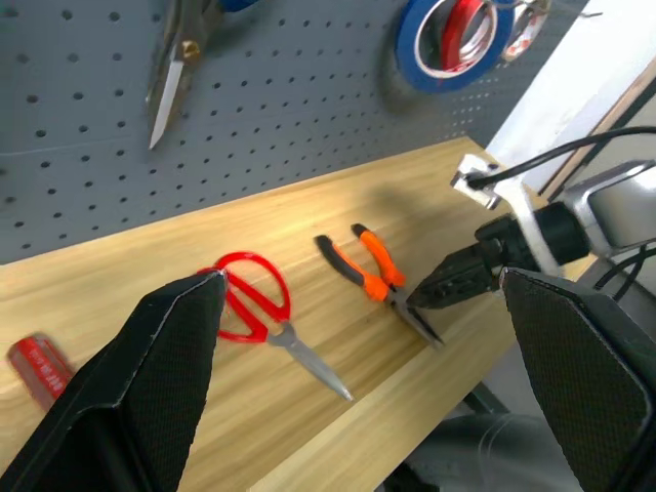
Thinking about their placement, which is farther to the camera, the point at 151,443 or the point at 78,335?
the point at 78,335

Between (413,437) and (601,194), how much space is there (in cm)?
22.8

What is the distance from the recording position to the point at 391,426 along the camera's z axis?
1.061ft

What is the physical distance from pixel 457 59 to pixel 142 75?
0.312 metres

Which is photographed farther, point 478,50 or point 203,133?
point 478,50

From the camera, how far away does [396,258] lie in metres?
0.449

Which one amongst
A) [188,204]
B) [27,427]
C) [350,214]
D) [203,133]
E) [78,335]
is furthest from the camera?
[350,214]

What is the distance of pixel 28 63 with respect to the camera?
221 mm

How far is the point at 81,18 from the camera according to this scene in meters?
0.220

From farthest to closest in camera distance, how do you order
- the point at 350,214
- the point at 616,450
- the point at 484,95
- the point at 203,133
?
the point at 484,95, the point at 350,214, the point at 203,133, the point at 616,450

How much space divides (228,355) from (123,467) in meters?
0.267

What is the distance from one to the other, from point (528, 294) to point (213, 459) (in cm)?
25.0

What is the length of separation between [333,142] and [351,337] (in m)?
0.223

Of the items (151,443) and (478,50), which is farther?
(478,50)

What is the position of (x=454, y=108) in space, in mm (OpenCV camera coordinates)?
(189, -207, 591)

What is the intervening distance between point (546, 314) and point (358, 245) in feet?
1.177

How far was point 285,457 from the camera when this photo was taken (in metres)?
0.284

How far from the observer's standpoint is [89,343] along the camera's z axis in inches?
11.39

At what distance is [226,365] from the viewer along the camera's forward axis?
312 millimetres

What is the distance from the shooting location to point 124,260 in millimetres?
340

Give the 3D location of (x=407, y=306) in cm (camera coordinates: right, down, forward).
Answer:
(7.9, 5.6, 39.1)

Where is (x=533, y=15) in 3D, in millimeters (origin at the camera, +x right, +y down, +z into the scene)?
(261, -294, 501)

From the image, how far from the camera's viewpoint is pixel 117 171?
0.309 metres
